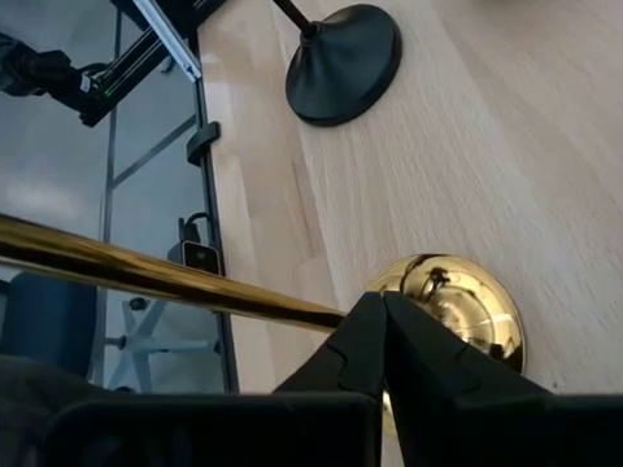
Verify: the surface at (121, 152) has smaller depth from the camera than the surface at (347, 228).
no

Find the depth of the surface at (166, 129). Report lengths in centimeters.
237 centimeters

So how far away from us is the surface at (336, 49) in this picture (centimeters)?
20 centimeters

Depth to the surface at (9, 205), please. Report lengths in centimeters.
350 centimeters

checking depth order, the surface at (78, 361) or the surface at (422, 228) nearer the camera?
the surface at (422, 228)

